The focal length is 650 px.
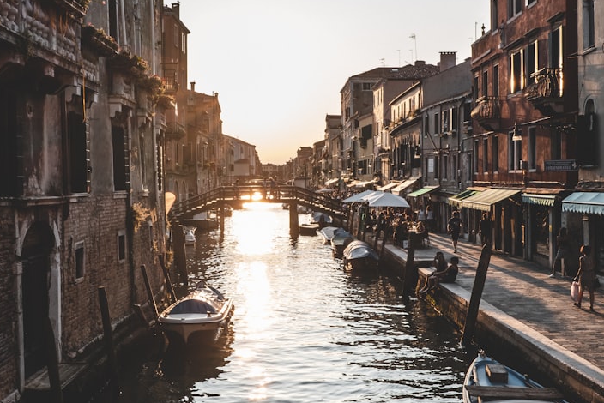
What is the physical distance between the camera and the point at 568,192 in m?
19.6

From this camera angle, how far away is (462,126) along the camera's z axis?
32904 mm

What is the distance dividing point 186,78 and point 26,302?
36629mm

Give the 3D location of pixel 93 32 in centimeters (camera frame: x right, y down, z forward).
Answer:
(-426, -345, 1307)

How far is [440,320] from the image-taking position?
19351 millimetres

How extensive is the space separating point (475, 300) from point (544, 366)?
3.80 metres

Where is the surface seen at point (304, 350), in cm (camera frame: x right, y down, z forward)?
(5, 379, 1657)

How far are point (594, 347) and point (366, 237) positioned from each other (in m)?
25.3

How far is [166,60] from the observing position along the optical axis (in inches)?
1261

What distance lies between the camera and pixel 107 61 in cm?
1470

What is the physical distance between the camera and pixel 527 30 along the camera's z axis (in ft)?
77.2

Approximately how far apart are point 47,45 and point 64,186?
10.5ft

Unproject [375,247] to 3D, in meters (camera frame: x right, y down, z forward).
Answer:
(3.66, 2.31, 32.94)

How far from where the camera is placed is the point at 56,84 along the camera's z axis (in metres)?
10.9

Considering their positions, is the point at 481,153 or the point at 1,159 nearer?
the point at 1,159

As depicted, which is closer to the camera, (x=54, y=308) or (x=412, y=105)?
(x=54, y=308)

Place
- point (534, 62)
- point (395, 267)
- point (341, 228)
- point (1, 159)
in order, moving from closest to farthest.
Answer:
point (1, 159) < point (534, 62) < point (395, 267) < point (341, 228)

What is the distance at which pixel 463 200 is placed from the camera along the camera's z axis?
90.9ft

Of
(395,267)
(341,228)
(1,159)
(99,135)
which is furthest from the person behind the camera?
(341,228)

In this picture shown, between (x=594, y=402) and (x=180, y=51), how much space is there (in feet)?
103

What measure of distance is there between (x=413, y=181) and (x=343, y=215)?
5.25 meters

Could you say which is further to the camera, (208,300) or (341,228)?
(341,228)

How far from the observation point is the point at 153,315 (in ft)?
56.5
